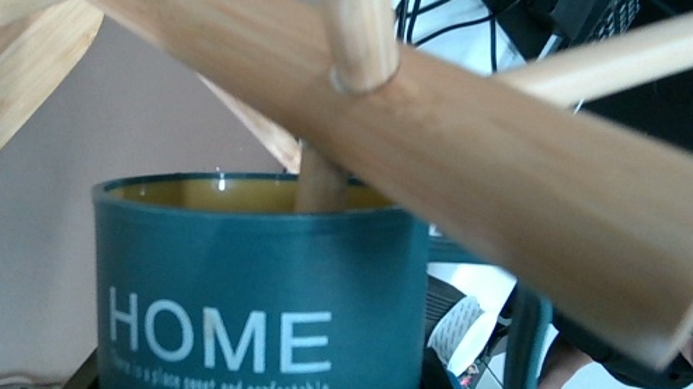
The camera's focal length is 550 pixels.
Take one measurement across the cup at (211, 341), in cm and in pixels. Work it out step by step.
Actual size ≈ 6.8 cm
Endpoints: (98, 341), (421, 341)
Size in pixels = 421 - 98 = 323 px
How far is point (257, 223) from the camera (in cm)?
9.3
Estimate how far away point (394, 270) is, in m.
0.105
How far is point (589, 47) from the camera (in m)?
0.098
